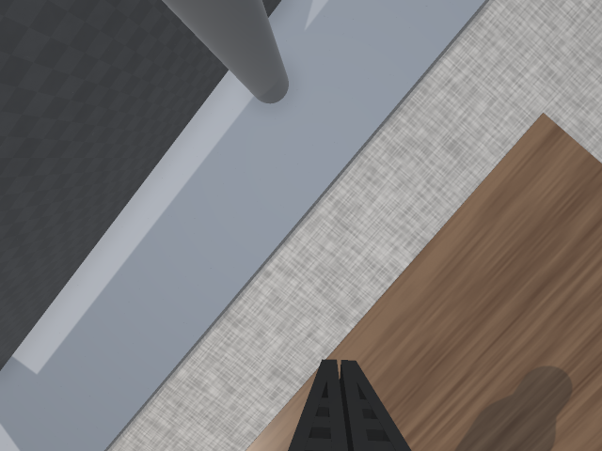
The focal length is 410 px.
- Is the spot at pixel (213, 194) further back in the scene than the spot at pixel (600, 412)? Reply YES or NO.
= YES
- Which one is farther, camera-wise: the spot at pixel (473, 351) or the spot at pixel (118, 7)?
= spot at pixel (118, 7)
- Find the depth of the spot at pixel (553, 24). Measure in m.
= 0.222
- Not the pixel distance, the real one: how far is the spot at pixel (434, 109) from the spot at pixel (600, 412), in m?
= 0.217
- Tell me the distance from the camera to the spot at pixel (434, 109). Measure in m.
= 0.231
